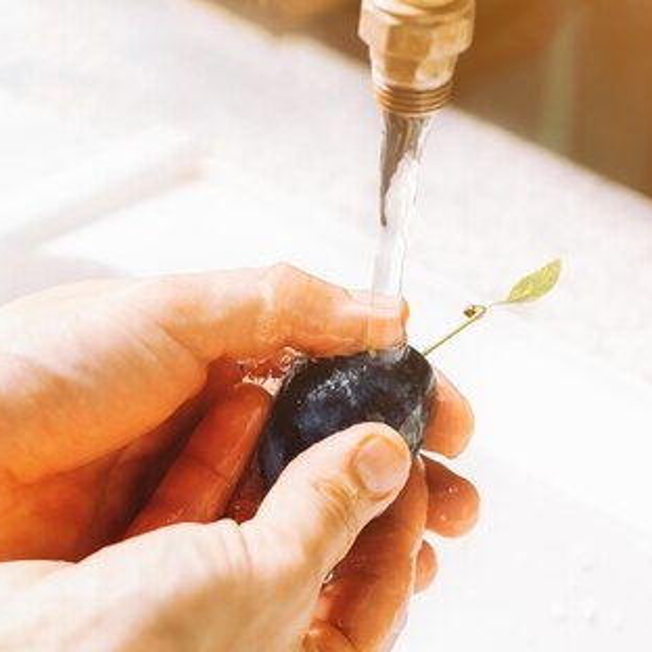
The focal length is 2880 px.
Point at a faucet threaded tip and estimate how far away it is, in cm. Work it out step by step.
Position in the image: (412, 97)
Edge pixels: (377, 97), (448, 99)
Apparent size = sqrt((448 - 377)**2 + (99 - 97)**2) = 71 px
True size ~ 2.0 cm
Depth = focal length * true size / apparent size = 2880 * 2.0 / 71 = 81.1 cm
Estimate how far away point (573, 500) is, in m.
1.03
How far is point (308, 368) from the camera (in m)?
0.92
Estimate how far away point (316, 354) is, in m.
0.93
